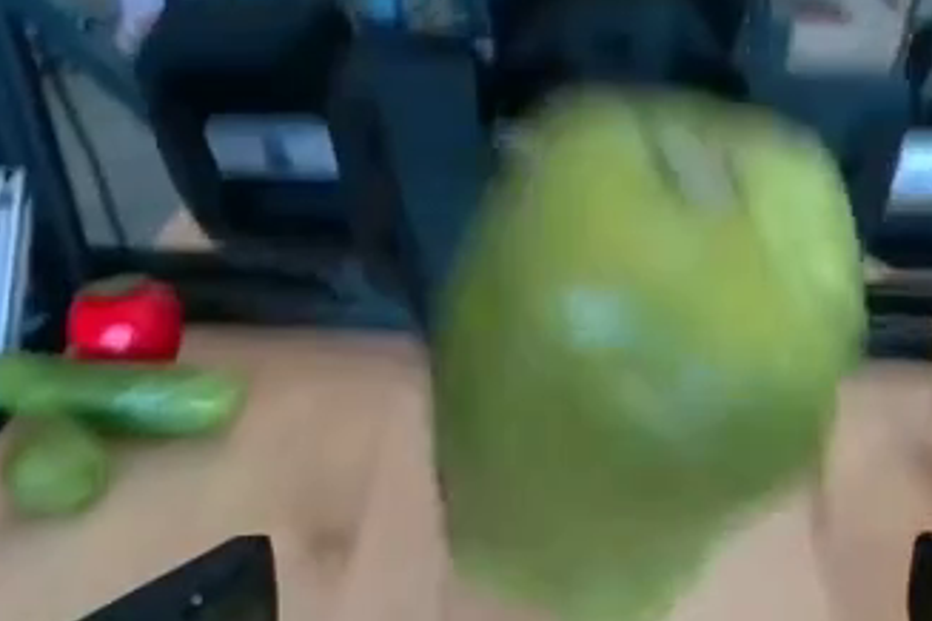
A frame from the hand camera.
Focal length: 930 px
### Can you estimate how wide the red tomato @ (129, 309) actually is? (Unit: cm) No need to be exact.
About 6 cm across.

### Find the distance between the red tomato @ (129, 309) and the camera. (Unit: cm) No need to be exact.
About 56 cm from the camera.

